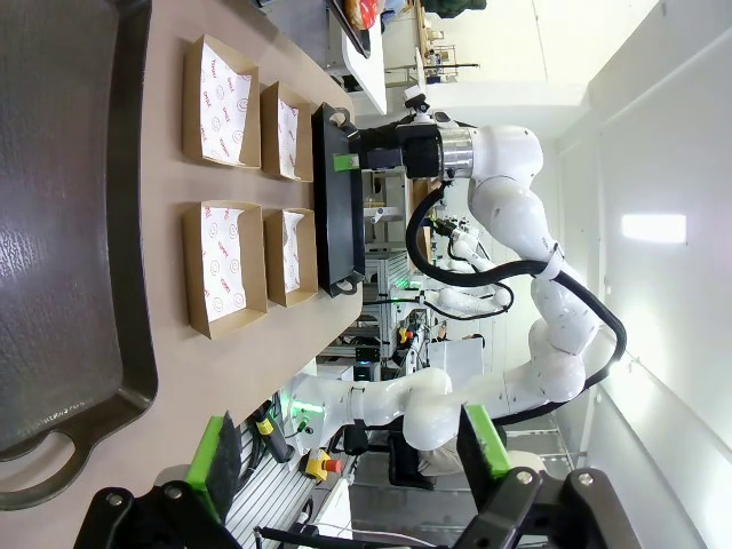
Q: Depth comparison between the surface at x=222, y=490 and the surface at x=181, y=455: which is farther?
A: From the camera's viewpoint, the farther of the surface at x=222, y=490 and the surface at x=181, y=455 is the surface at x=181, y=455.
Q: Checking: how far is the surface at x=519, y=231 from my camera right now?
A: The distance from the camera to the surface at x=519, y=231 is 60.3 cm.
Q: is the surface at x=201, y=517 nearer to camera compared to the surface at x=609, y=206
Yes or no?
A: Yes.
